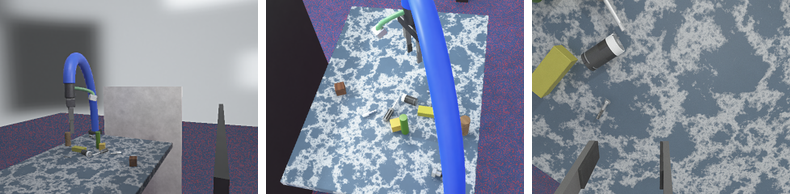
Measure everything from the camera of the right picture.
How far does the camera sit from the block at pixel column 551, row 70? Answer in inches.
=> about 9.8 in
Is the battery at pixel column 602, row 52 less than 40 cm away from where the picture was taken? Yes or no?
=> yes
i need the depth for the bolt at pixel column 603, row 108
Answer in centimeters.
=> about 28.2 cm
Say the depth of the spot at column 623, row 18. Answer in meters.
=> about 0.249 m
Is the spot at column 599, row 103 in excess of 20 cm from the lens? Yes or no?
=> yes
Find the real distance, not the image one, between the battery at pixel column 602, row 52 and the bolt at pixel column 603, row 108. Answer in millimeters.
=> about 85 mm
